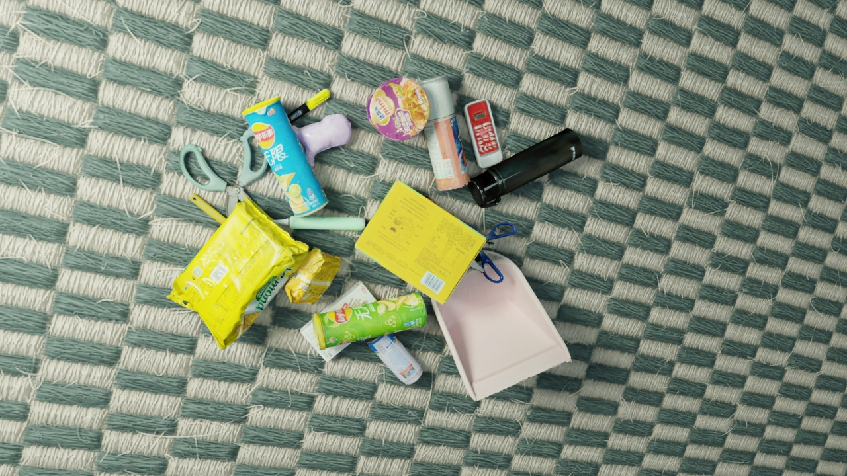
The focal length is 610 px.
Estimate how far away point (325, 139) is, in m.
1.11
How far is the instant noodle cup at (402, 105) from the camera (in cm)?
113.3
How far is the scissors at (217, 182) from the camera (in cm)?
109.9
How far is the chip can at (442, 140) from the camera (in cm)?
118.5
